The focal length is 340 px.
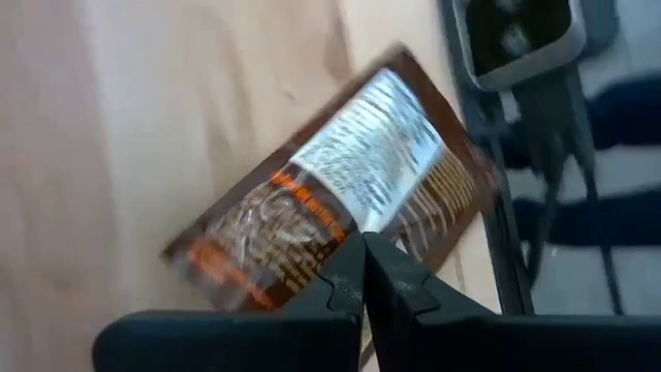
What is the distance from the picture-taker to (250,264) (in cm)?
9.5

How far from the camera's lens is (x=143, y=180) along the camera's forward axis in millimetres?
98

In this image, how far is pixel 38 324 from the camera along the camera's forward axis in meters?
0.085

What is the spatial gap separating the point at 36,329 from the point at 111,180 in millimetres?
42

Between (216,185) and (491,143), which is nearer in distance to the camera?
(216,185)

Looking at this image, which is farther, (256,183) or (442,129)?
(442,129)

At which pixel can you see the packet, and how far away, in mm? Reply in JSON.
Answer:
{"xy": [341, 191], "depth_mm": 107}

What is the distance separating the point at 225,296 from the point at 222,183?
0.034 meters

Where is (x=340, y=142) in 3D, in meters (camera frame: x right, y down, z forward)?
(0.002, -0.016, 0.111)

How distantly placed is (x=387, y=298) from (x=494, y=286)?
3.50 inches

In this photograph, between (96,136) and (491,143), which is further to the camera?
(491,143)

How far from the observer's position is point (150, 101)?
100mm

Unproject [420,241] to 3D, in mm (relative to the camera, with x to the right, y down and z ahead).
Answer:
(31, 18, 116)

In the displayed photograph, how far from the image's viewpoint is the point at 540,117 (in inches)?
5.62

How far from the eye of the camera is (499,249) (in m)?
0.146

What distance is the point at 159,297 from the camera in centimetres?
9.5

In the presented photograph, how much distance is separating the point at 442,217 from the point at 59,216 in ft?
0.391

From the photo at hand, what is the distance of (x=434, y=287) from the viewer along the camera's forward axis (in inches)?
2.63
